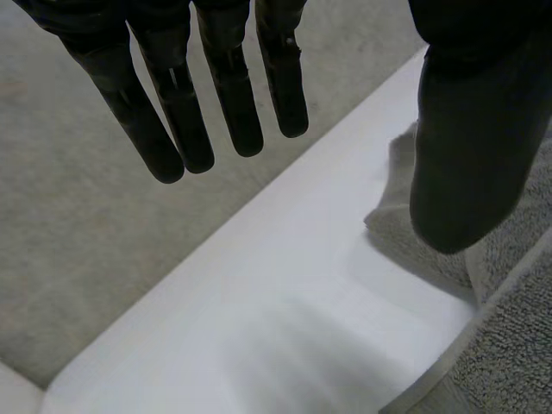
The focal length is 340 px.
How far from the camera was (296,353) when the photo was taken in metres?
0.337

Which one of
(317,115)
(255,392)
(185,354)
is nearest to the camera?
(255,392)

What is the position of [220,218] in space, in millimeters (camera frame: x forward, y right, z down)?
(724, -120, 19)

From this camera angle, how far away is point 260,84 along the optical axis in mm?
731

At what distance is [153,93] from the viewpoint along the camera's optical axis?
63.6 cm

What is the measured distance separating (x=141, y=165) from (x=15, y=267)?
10.71 inches

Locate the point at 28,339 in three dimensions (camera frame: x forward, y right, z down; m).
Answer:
(0.595, -0.439, 0.230)

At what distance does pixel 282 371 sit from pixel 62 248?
0.484 m

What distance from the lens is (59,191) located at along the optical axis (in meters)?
0.589

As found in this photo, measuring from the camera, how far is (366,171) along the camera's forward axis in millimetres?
536

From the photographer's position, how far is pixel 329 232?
466mm

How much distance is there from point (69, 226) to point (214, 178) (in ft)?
0.918

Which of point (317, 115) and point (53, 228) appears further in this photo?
point (317, 115)

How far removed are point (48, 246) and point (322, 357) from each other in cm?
52.8

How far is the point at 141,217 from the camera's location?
65.4 centimetres

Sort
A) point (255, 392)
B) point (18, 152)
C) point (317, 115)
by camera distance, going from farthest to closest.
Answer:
point (317, 115) > point (18, 152) > point (255, 392)

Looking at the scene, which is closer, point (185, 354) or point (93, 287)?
point (185, 354)

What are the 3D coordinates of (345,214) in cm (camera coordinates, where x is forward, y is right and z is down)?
(47.8, 9.7, 0.6)

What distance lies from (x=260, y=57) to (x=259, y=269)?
473 mm

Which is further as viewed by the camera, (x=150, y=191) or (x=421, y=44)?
(x=421, y=44)

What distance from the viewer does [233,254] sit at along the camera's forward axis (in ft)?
1.902

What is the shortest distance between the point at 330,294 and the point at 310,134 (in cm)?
50.5

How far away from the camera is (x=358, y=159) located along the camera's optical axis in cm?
59.1
